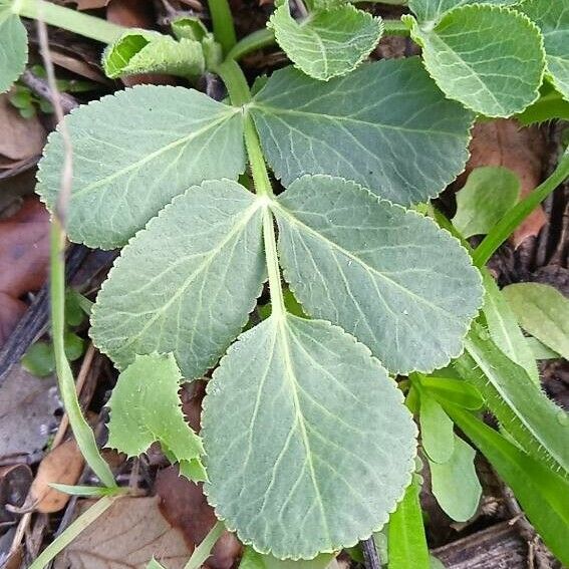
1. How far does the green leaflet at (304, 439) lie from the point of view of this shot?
About 27.5 centimetres
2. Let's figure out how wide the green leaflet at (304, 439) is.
About 4.8 centimetres
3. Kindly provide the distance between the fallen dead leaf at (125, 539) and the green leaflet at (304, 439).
About 7.2 centimetres
